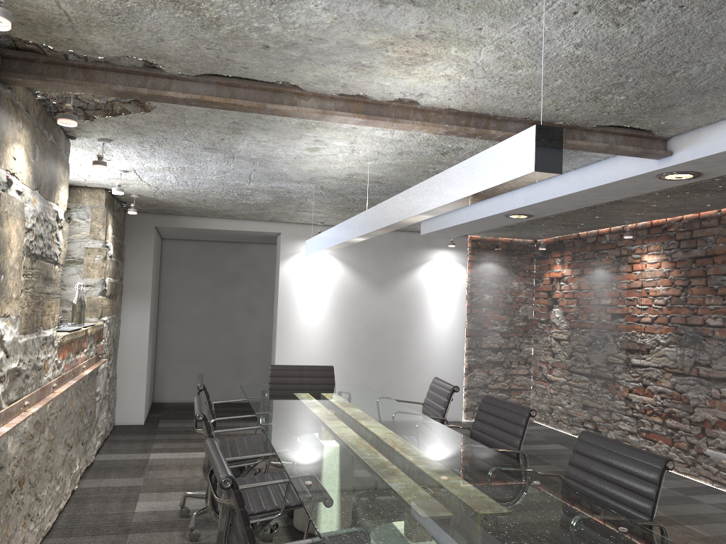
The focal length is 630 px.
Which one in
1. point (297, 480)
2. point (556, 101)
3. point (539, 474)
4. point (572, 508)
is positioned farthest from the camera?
point (556, 101)

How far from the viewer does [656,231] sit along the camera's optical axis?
4.33m

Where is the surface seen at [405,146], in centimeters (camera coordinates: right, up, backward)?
(22, 67, -335)

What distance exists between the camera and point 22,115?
2520 millimetres

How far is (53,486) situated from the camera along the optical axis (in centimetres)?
342

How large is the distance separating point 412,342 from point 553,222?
7.43 ft

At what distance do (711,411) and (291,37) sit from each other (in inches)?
131

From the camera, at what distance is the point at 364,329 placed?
22.9 ft

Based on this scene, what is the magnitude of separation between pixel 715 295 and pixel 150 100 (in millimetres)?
3359

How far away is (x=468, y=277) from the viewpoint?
7.25 metres

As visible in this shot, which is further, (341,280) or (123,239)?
(341,280)

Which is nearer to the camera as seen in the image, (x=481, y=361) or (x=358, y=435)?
(x=358, y=435)

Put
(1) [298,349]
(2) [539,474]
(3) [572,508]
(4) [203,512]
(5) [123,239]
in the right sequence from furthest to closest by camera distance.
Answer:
(1) [298,349]
(5) [123,239]
(4) [203,512]
(2) [539,474]
(3) [572,508]

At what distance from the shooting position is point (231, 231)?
6.74 m

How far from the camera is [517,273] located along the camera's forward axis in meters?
6.17

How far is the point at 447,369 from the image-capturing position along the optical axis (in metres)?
7.20

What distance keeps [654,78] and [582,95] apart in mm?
276

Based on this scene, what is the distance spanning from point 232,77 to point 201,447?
12.7 feet

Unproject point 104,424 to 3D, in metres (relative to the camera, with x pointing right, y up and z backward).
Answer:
(-2.21, -1.30, -5.36)

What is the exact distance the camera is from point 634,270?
4.52 metres

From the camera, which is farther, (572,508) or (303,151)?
(303,151)

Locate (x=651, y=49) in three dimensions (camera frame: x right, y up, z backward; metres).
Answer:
(0.92, 0.71, -2.01)

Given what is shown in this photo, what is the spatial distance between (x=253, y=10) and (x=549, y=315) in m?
4.36
